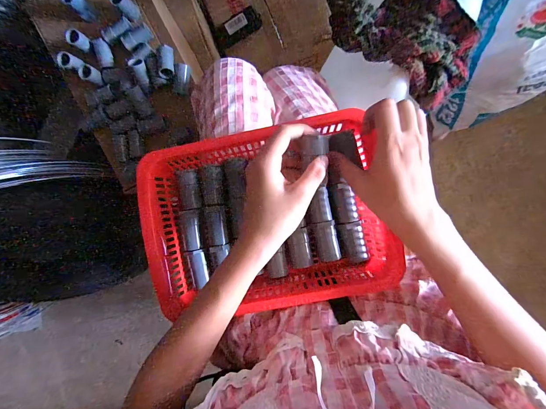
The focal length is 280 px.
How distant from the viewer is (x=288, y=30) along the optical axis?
64.5cm

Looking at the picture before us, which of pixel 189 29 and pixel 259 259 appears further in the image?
pixel 189 29

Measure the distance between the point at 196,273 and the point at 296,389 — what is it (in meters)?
0.179

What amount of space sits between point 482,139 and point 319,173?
898mm

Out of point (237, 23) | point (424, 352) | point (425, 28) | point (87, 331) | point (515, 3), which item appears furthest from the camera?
point (87, 331)

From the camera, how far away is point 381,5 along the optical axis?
18.08 inches

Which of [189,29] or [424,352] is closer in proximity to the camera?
[424,352]

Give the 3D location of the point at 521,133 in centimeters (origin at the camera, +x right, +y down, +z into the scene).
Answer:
(80.2, -23.2, 93.5)

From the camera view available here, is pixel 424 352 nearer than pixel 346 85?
Yes

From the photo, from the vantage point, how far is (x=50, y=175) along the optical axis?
69.8 centimetres

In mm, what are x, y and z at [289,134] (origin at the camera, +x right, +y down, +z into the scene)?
(15, -69, 270)

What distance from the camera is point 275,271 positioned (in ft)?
1.147

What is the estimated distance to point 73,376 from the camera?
1.105 m

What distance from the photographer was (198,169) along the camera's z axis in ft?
1.151

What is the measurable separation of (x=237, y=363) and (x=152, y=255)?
0.162m

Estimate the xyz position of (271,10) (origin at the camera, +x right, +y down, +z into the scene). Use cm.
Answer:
(-0.6, -46.3, 64.9)

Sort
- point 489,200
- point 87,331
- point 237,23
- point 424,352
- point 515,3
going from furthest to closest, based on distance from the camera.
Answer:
1. point 87,331
2. point 489,200
3. point 237,23
4. point 515,3
5. point 424,352

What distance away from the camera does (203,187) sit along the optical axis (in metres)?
0.354

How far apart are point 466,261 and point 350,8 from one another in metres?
0.374

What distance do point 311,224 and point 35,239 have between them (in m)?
0.922

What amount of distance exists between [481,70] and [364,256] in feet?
1.860

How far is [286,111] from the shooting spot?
0.406 m

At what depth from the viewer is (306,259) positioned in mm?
349
